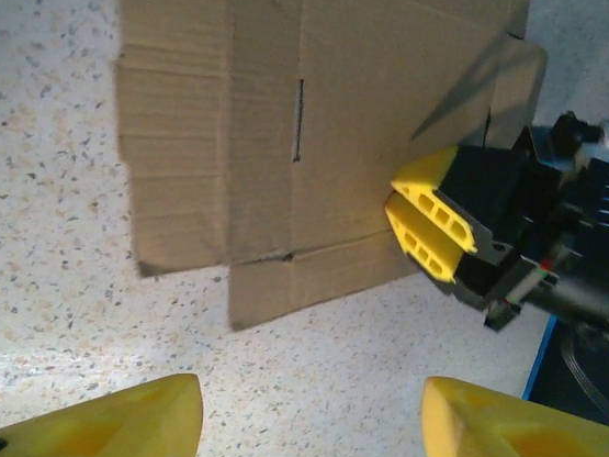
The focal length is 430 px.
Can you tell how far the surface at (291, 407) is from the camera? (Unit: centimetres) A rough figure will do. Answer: The surface at (291, 407) appears at a camera distance of 27cm.
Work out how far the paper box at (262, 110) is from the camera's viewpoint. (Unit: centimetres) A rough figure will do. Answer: The paper box at (262, 110) lies at roughly 20cm from the camera.
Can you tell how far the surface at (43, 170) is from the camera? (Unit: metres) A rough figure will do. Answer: The surface at (43, 170) has a depth from the camera of 0.15m.
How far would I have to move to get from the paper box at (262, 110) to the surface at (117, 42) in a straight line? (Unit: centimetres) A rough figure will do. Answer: Going straight from the paper box at (262, 110) to the surface at (117, 42) covers 7cm.
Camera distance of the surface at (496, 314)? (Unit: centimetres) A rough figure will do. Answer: Along the camera's viewing axis, the surface at (496, 314) is 26cm out.
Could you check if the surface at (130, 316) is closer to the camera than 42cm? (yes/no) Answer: yes
